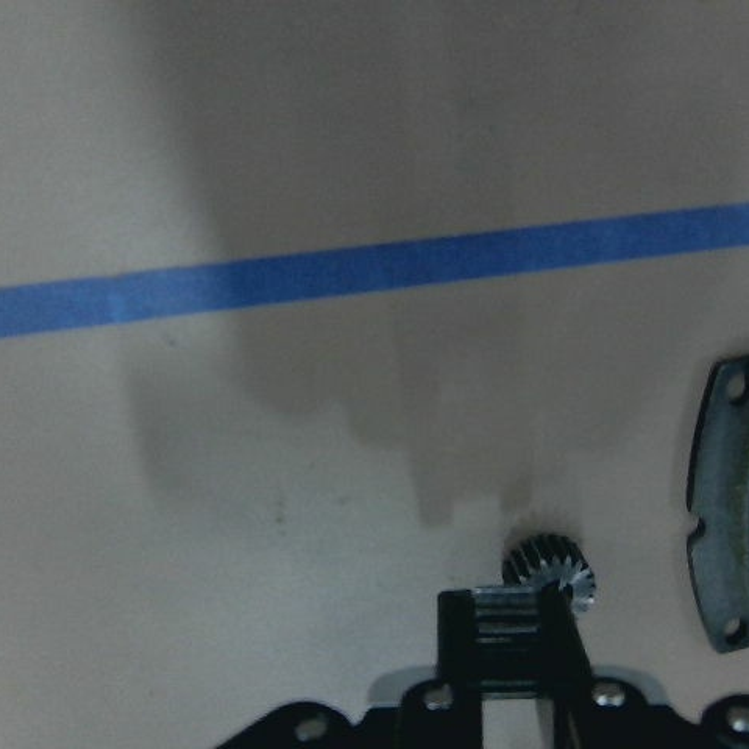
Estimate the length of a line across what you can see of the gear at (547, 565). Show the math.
Actual span ≈ 2.3 cm
Edge pixels: (513, 550), (595, 586)
Span in the image = √((595 − 513)² + (586 − 550)²) = 90 px
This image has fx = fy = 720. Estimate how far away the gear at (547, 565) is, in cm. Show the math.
Depth = focal length × actual span ÷ span in the image = 720 × 2.3 ÷ 90 = 18.4 cm
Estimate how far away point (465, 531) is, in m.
0.178
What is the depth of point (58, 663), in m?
0.169
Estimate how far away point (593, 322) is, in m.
0.165
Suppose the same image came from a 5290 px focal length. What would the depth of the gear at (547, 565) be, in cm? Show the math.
Depth = focal length × actual span ÷ span in the image = 5290 × 2.3 ÷ 90 = 135.2 cm
